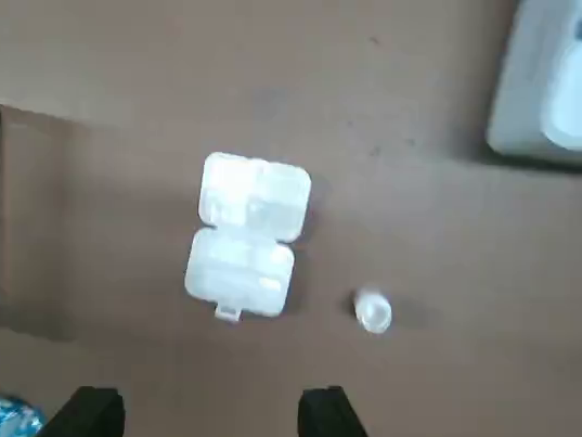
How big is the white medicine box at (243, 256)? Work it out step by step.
Actual size ≈ 16.6 cm
Edge pixels: (232, 320), (260, 159)
Apparent size = √((260 - 232)² + (320 - 159)²) = 163 px
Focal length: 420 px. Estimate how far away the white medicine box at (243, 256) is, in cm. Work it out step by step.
Depth = focal length × actual size / apparent size = 420 × 16.6 / 163 = 42.8 cm
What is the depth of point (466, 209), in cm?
40.9
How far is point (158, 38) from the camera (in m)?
0.434
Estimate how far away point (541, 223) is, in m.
0.398
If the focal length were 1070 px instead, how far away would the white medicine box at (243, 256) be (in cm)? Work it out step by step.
Depth = focal length × actual size / apparent size = 1070 × 16.6 / 163 = 109.0 cm
